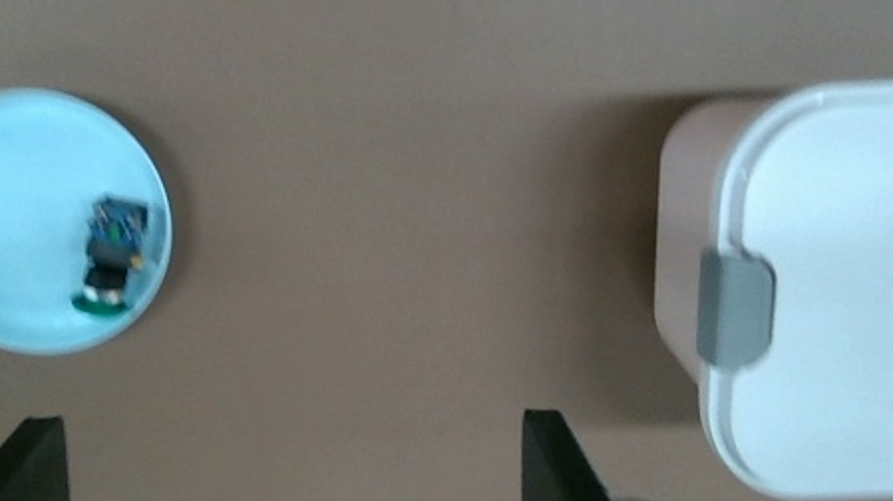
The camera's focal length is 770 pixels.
One statement says the light blue plate at x=4, y=181 is right of the image centre; another says it is left. Which should be accepted, the second or the first? Format: JSON
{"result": "the second"}
Should someone who says the grey latch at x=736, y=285 appears left of the gripper in the wrist camera view be corrected? Format: JSON
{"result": "yes"}
